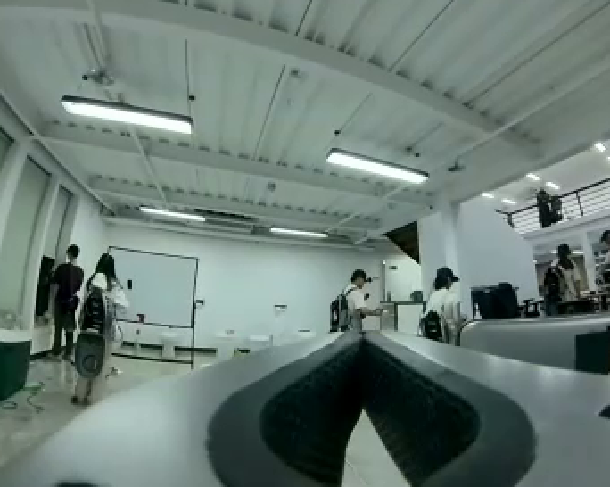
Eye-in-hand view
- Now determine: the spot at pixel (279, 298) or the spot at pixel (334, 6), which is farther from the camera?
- the spot at pixel (279, 298)
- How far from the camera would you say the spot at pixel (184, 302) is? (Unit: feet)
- approximately 12.2 feet
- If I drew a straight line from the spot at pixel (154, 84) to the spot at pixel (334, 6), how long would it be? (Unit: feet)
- approximately 5.9 feet
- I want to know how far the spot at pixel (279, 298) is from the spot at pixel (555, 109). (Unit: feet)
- approximately 18.1 feet
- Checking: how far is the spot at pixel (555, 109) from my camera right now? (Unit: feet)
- approximately 5.9 feet
